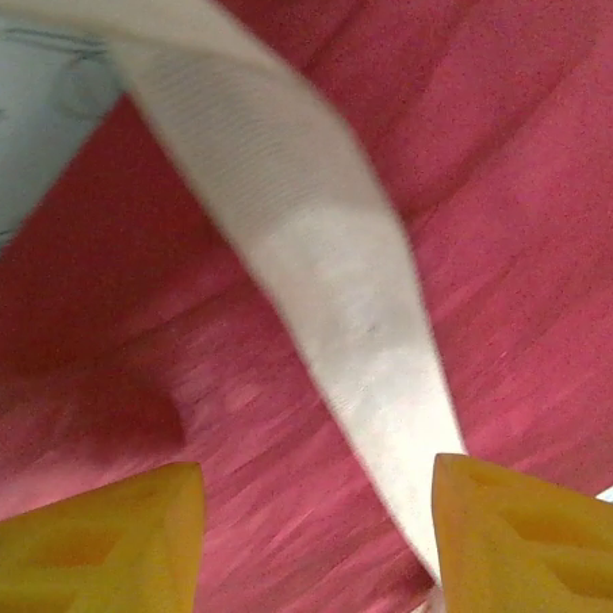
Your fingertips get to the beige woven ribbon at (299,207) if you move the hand 0.2 centimeters to the left, 4.7 centimeters up and 1.2 centimeters forward.
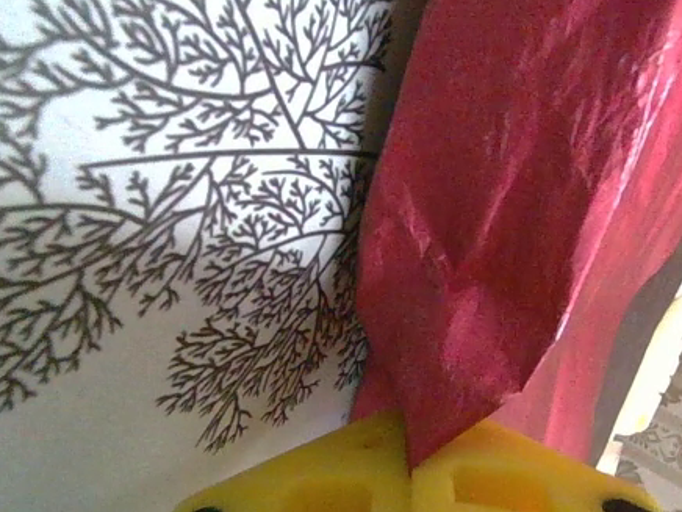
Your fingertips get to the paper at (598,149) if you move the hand 2.0 centimeters to the right, 4.9 centimeters up and 0.7 centimeters back.
